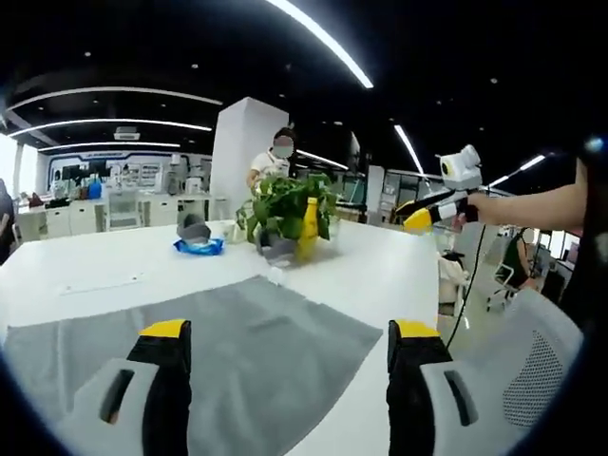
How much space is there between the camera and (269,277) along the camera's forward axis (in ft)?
1.685

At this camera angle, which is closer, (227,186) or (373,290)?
(373,290)

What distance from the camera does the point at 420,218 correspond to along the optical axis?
11.01 inches

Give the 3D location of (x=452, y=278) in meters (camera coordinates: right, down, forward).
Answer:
(0.773, 0.234, 0.752)

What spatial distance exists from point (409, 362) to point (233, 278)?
47.1 centimetres

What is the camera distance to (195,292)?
0.386 metres

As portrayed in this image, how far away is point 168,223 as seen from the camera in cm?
231.5

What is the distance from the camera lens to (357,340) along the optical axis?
29.6 centimetres

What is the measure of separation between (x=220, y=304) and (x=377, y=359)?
30.1 cm

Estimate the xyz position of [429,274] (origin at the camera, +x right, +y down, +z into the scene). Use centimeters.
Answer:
(49.6, 15.8, 61.6)

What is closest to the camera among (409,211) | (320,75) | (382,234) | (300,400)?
(300,400)

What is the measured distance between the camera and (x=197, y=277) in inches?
17.77

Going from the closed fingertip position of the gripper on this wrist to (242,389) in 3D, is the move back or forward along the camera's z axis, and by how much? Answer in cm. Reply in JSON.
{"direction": "forward", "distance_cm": 5.4}

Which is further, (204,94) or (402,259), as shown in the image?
(204,94)

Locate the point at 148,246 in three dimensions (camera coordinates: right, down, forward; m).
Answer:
(-0.544, 0.056, 0.596)

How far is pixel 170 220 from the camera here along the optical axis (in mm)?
2328

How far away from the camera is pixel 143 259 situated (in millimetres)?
481

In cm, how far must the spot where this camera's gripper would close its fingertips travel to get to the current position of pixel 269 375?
16.4

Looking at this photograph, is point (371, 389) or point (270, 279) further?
point (270, 279)

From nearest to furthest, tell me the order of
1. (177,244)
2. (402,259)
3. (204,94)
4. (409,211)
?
(409,211) → (177,244) → (402,259) → (204,94)

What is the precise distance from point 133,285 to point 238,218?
1.504 ft

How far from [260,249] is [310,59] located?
9.120 feet

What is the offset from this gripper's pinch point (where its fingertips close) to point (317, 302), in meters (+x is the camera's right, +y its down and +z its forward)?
(0.049, 0.104, 0.293)

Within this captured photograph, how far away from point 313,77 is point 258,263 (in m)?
3.097

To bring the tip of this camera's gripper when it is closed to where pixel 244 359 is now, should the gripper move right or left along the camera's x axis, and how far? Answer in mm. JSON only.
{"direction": "left", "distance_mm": 69}

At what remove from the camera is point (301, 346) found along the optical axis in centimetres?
27.6

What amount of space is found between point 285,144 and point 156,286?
1641 mm
